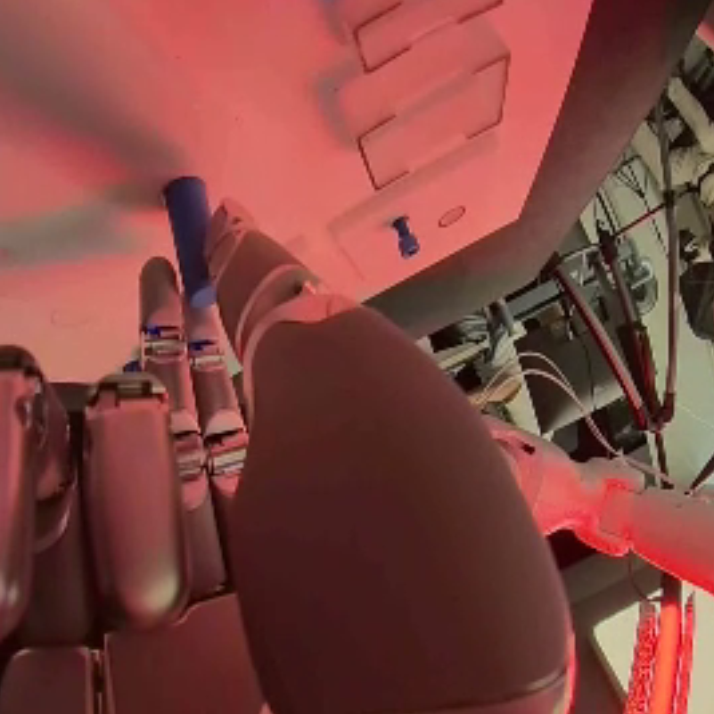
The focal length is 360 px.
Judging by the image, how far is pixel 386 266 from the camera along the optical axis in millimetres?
303

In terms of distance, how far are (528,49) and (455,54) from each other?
62 millimetres

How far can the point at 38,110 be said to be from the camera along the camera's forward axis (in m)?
0.07

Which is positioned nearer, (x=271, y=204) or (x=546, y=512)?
(x=271, y=204)

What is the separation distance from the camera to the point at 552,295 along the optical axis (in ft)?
4.48

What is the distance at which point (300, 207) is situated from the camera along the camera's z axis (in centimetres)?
18.4

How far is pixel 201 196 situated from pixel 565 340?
5.220 feet

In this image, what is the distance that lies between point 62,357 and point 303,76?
21.0cm

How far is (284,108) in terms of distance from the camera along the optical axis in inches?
4.86

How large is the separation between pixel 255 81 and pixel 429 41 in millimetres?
61

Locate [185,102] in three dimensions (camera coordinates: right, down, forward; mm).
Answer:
(-53, -69, 99)

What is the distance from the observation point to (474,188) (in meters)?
0.24

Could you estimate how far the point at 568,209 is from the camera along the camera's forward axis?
1.305ft

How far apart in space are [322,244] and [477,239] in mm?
192

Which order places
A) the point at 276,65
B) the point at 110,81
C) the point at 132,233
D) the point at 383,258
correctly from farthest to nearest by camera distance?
the point at 383,258, the point at 132,233, the point at 276,65, the point at 110,81

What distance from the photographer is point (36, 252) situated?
4.26 inches

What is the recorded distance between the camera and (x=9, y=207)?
8.3 centimetres

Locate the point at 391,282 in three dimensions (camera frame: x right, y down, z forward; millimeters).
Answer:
(35, -58, 353)

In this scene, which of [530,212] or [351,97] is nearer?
[351,97]

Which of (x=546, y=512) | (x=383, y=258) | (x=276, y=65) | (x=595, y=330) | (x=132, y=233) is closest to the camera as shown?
(x=276, y=65)

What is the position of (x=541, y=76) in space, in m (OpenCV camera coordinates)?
(0.104, -0.120, 0.164)

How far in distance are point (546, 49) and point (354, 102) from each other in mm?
109

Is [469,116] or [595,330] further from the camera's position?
[595,330]
